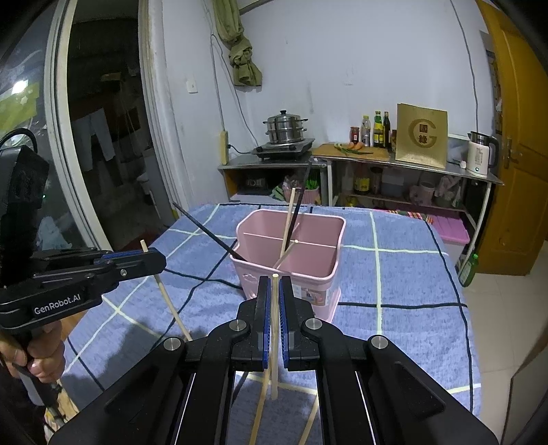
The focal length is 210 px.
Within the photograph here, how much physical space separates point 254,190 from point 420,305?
1.36 meters

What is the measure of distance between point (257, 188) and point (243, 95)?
821 millimetres

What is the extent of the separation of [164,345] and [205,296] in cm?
32.7

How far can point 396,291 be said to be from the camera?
1.018 feet

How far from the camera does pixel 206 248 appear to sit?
0.51 metres

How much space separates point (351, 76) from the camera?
115.6 cm

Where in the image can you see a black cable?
[205,280]

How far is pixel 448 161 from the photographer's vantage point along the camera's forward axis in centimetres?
92.3

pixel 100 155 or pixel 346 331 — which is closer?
pixel 346 331

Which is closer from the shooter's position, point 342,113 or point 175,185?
point 175,185

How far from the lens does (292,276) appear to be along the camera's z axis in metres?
0.25

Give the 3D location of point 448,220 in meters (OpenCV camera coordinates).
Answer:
(1.189, -0.028, 1.077)

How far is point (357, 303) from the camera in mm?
308

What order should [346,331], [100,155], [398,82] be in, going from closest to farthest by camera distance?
1. [346,331]
2. [398,82]
3. [100,155]

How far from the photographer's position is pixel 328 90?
50.50 inches

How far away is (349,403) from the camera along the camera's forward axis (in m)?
0.04

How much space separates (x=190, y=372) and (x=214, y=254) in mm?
434

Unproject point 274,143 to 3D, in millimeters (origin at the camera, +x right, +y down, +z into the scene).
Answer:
(3, -520, 1323)
